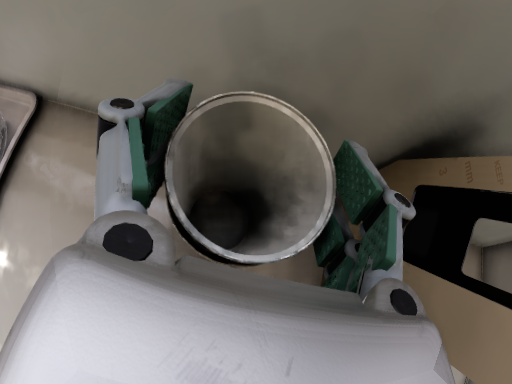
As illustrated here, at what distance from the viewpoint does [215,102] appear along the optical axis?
0.127 meters

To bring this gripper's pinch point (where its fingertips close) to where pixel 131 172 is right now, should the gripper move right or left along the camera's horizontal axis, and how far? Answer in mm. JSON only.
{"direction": "left", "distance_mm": 26}

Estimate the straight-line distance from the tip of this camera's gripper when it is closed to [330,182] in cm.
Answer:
4.0

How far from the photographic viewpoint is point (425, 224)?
0.223 meters

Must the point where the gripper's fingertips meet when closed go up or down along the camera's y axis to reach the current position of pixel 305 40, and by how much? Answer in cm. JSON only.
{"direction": "up", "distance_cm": 7.8}

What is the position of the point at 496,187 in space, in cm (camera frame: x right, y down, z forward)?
(14.3, -0.3, 11.0)

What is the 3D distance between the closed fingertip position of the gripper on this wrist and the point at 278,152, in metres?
0.041

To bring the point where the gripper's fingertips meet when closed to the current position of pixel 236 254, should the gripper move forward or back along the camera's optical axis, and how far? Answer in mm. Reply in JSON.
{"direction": "back", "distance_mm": 20}

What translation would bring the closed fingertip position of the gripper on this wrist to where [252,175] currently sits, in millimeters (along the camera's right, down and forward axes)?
(-2, 2, 74)

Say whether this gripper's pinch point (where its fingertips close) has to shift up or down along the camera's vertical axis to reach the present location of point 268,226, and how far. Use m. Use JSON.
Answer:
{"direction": "down", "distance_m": 0.040}

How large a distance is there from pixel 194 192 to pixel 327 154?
11.6 centimetres

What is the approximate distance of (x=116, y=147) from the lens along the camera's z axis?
61 mm

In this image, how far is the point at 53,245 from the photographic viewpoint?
21.6cm

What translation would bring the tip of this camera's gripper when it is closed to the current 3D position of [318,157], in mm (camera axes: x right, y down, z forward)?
(34, -4, 10)

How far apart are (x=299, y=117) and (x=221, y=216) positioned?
0.126 metres

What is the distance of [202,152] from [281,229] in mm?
69

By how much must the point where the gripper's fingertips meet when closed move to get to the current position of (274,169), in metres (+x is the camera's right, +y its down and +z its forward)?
(0.013, -0.001, 0.051)

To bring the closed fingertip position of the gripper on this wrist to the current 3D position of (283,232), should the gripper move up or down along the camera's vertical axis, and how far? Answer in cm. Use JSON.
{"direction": "down", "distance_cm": 3.9}

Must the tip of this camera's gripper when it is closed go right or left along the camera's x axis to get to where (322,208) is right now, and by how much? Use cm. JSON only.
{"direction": "right", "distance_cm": 3.4}

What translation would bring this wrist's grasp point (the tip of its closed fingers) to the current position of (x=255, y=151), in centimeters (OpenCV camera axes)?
(0.0, -1.3, 4.8)
